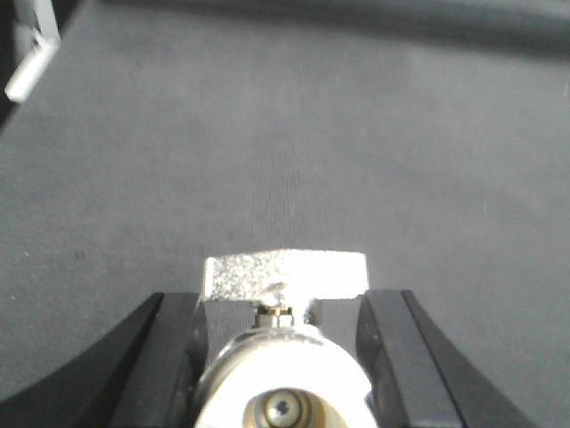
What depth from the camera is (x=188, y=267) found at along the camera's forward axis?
40.1 centimetres

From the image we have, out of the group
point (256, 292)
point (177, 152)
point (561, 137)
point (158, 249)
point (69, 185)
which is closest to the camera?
point (256, 292)

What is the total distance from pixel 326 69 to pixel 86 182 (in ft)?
1.300

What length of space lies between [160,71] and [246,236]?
1.006 ft

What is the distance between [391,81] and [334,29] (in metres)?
0.156

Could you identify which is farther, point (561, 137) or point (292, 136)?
point (561, 137)

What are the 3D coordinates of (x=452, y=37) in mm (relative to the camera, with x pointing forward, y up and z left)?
(783, 277, -315)

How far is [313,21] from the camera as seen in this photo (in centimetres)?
75.6

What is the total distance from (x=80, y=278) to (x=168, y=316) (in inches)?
12.54

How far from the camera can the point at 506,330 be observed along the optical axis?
40.5 cm

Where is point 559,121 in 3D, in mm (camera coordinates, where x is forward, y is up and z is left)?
(675, 111, -435)

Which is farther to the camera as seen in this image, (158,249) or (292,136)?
(292,136)

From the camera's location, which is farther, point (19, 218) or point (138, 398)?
point (19, 218)

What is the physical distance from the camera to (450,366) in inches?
3.27

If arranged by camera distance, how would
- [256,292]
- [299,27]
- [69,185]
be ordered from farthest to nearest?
[299,27], [69,185], [256,292]

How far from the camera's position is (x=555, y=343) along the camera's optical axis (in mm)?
403

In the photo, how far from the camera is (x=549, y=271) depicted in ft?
1.520

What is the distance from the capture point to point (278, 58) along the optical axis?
0.681 m

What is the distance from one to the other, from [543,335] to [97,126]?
51.3 centimetres

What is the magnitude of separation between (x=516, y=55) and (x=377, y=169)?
46.2cm

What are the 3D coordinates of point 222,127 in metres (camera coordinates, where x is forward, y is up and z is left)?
(0.549, 0.084, 0.066)

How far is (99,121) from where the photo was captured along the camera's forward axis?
524 millimetres

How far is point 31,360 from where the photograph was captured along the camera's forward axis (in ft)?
1.079
